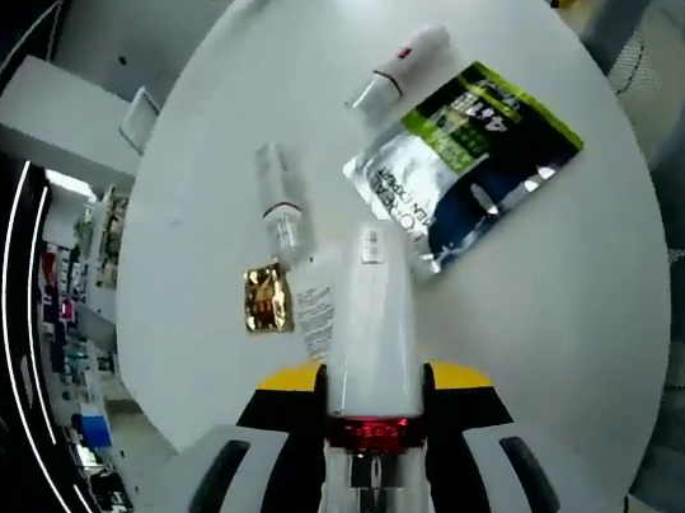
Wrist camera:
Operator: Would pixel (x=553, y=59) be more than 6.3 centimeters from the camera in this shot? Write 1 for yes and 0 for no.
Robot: 1
